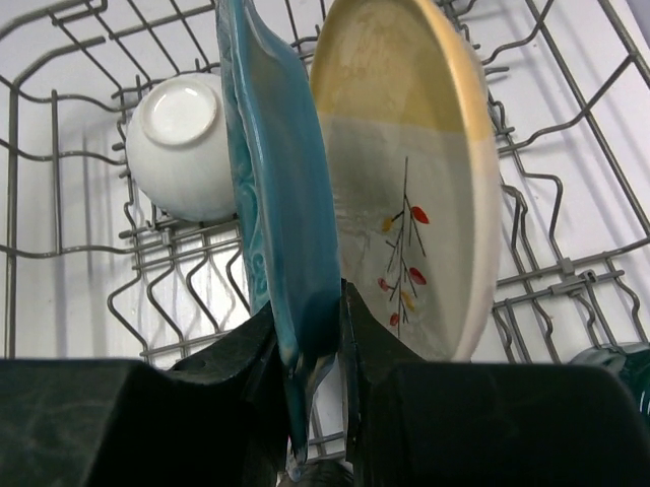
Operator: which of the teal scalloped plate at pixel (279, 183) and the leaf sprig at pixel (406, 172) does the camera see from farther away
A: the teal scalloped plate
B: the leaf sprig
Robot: B
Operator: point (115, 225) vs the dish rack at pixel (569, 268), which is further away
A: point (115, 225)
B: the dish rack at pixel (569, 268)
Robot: A
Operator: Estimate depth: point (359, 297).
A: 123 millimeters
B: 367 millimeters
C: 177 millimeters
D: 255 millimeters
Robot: A
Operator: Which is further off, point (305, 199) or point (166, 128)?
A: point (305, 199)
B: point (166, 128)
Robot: B
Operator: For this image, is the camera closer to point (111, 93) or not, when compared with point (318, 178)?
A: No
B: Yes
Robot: A
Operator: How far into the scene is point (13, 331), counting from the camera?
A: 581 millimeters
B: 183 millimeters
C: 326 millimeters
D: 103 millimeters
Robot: C
